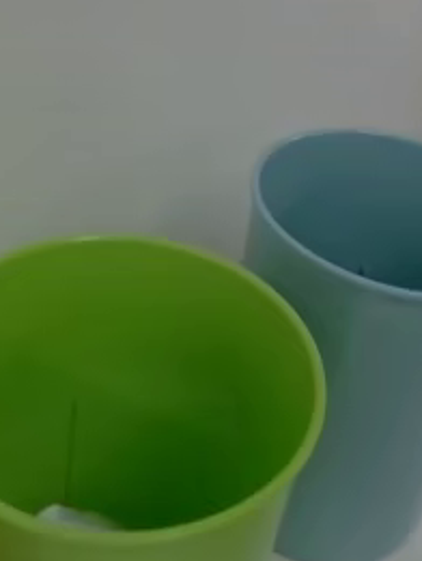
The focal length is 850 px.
Judging by depth only, is the spot at pixel (347,222) nearer to the viewer than the blue bin at pixel (386,355)? Write 1 for yes and 0 for no. Answer: 0
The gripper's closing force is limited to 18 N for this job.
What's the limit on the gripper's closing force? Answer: The closing force is limited to 18 N.
The green bin at pixel (117,551) is how far from the camera (centimeters)? Answer: 29.7 centimetres
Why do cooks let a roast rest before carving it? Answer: Resting helps the meat hold on to its juices when it's cut.
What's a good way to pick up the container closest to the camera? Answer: Grip its rim or wall gently and keep it upright so that nothing inside falls out.
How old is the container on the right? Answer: I can't tell its age from the photo.
what's the real distance the green bin at pixel (117,551) to the blue bin at pixel (386,355)
Report lengths in centimeters. Answer: 19.3 centimetres
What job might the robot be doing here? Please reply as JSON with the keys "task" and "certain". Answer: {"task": "possibly putting items into or taking them out of open containers", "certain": false}
